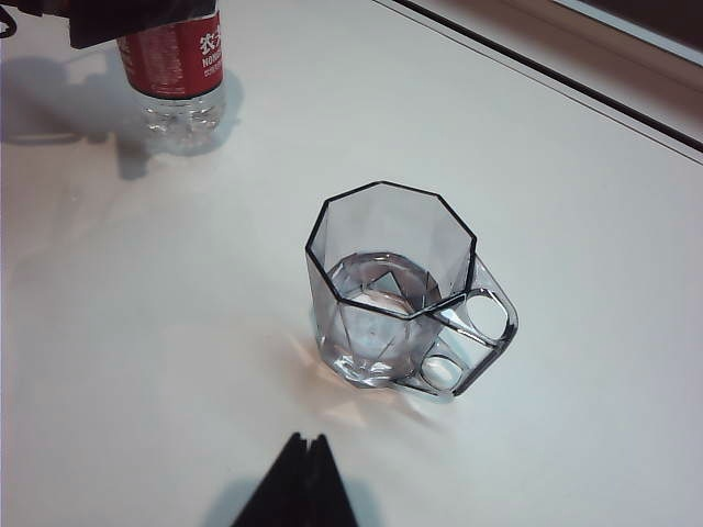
| the mug camera distance (millimetres) | 299 |
| fingertip distance (the bottle) (millimetres) | 280 |
| the mug sideways distance from gripper (millimetres) | 28 right |
